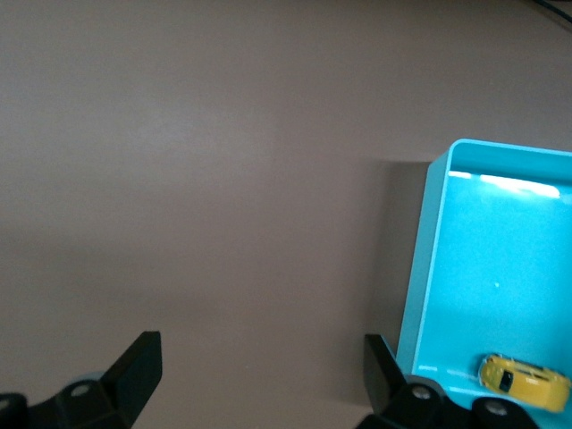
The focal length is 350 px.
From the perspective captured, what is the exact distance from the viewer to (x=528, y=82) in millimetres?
445

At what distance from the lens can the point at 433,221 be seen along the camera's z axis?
386mm

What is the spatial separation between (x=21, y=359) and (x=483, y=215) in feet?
2.279

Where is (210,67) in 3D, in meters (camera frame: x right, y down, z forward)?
(-0.108, -0.207, 0.481)

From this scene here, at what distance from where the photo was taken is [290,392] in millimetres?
480

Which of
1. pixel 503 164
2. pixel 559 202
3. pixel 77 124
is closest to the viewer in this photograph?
pixel 503 164

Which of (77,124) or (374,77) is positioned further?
(77,124)

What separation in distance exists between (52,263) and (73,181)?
12.5 centimetres

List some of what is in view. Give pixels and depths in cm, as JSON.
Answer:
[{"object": "bin", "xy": [430, 268], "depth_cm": 37.0}, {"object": "car", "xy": [524, 381], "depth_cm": 42.2}]

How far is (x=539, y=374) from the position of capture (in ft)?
1.407

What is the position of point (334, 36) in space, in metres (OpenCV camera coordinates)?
(0.063, -0.243, 0.465)

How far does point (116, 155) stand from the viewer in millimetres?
495

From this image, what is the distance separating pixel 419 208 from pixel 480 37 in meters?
0.238

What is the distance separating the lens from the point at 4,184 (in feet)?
1.677

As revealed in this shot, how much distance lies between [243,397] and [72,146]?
43.8 centimetres

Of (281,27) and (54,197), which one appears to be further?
(54,197)

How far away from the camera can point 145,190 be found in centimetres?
49.3

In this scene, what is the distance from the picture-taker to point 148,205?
19.39 inches
